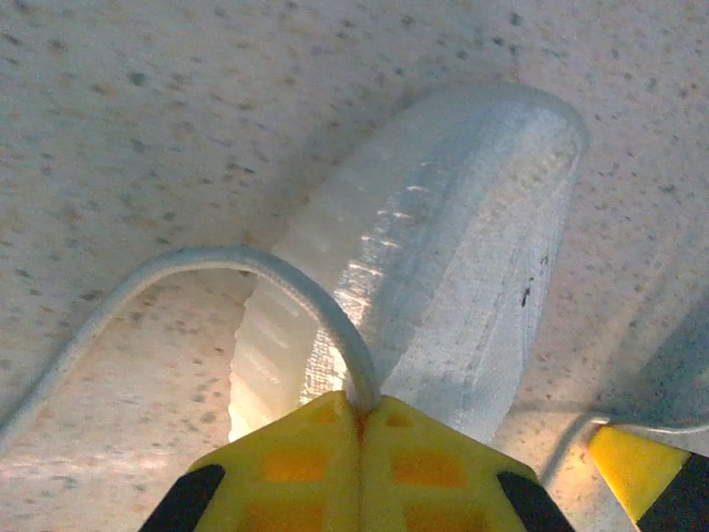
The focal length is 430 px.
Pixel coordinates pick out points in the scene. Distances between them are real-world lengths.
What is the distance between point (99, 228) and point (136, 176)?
0.049 ft

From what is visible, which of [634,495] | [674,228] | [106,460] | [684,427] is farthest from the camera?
[684,427]

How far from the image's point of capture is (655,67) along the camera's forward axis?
0.16m

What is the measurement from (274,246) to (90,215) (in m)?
0.04

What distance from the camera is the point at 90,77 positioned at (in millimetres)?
93

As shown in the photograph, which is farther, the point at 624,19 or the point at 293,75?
the point at 624,19

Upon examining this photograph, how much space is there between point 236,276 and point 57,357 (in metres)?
0.05

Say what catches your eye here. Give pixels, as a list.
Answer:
- sneaker (443, 267)
- lace (223, 258)

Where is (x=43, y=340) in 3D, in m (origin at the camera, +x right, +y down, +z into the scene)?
(-0.074, 0.018, 0.101)

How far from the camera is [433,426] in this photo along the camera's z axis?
0.08 metres

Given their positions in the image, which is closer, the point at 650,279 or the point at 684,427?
the point at 650,279

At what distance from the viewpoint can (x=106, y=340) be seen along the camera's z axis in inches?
4.21

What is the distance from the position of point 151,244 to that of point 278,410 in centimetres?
5.2

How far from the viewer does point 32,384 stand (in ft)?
0.34

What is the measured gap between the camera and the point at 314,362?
9.8 cm

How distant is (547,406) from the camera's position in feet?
0.61

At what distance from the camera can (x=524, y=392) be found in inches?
6.97

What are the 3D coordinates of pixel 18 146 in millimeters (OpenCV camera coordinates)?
(-71, -25, 91)
